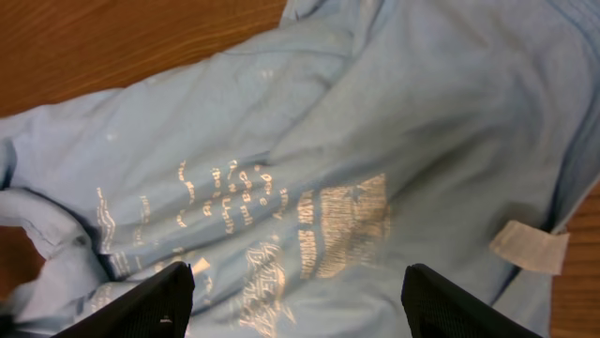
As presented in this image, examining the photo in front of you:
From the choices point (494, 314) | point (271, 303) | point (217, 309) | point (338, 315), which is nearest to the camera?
point (494, 314)

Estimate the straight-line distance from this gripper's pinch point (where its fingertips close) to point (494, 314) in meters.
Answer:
0.052

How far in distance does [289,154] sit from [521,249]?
0.170 m

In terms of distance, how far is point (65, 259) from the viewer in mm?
338

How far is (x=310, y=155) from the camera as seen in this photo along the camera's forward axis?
234 millimetres

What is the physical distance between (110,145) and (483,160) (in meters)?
0.329

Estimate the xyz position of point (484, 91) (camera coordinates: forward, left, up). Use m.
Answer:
(0.185, -0.115, 0.047)

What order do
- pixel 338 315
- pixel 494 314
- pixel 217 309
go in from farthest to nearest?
1. pixel 217 309
2. pixel 338 315
3. pixel 494 314

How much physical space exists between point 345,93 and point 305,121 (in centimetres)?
3.6

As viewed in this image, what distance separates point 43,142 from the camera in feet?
1.117

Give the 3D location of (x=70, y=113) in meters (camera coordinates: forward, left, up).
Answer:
(0.316, 0.238, 0.057)

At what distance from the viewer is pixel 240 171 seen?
259mm

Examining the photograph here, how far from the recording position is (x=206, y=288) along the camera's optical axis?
0.297 m

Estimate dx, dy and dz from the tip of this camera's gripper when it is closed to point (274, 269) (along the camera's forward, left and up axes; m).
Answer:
(0.171, 0.020, -0.055)

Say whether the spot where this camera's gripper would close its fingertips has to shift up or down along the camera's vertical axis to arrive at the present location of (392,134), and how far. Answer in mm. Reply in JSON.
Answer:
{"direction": "up", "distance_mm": 58}

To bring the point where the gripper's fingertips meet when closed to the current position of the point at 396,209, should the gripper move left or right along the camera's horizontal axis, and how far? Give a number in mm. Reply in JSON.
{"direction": "right", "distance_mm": 72}

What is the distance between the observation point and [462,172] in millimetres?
199

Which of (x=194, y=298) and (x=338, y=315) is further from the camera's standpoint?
(x=194, y=298)

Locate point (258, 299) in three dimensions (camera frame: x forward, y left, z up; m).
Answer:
(0.278, 0.036, -0.121)

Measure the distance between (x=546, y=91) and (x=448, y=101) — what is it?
5.1 cm

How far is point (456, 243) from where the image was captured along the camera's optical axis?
20.9cm

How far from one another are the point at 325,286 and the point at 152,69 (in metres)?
0.242

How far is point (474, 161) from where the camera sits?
19.5cm

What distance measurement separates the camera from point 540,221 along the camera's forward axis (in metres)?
0.189

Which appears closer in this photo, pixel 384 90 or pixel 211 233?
pixel 384 90

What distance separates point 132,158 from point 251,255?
153mm

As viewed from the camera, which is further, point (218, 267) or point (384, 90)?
point (218, 267)
